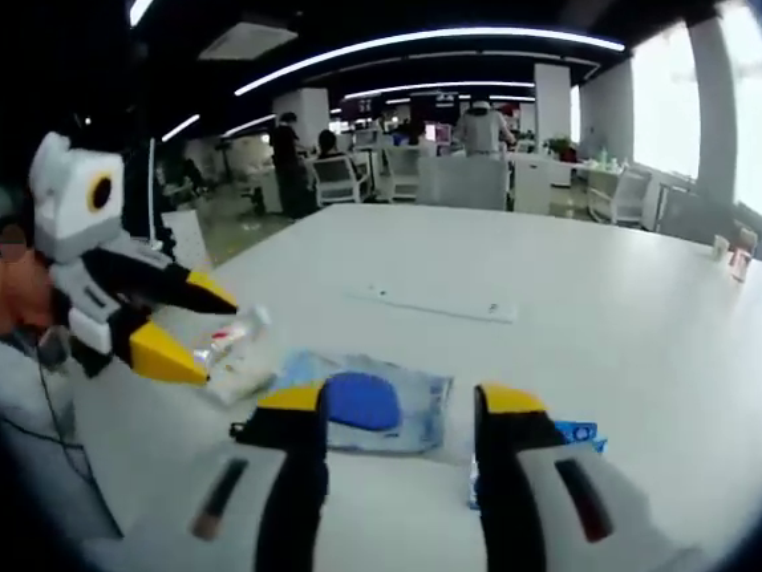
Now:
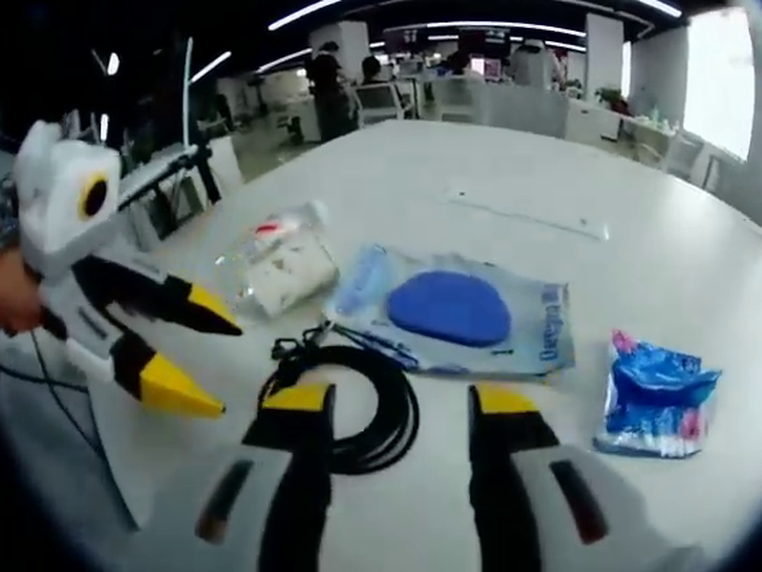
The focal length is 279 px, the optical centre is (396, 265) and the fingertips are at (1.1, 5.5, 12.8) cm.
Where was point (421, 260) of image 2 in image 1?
[337, 362]
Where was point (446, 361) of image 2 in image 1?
[349, 441]
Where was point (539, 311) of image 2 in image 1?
[425, 402]
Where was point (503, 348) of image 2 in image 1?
[392, 432]
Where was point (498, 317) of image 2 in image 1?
[391, 409]
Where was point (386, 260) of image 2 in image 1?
[310, 363]
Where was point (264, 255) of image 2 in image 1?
[219, 358]
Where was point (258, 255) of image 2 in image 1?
[214, 356]
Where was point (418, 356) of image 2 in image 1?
[331, 437]
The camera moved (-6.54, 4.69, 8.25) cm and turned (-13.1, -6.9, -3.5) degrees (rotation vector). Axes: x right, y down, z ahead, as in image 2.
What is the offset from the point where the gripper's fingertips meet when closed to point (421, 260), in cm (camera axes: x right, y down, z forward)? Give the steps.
Match in image 1: (337, 362)
Lens distortion: too large to triangulate
Depth ≈ 28.7 cm
Right of the camera = (x − centre x) × depth / focal length = (421 − 396) × 28.7 / 279 = 2.6 cm
Down from the camera = (y − centre y) × depth / focal length = (260 − 265) × 28.7 / 279 = -0.5 cm
Offset = (right, down, depth) − fingertips = (2.6, -0.5, 28.7) − (1.1, 5.5, 12.8) = (1.5, -6.0, 15.9) cm
Between the fingers? no
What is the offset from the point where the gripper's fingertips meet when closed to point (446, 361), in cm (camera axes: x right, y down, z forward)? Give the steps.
Match in image 1: (349, 441)
Lens distortion: too large to triangulate
Depth ≈ 20.1 cm
Right of the camera ≈ 3.8 cm
Down from the camera ≈ 7.4 cm
Offset = (right, down, depth) − fingertips = (3.8, 7.4, 20.1) − (1.1, 5.5, 12.8) = (2.7, 1.9, 7.3) cm
Between the fingers? no
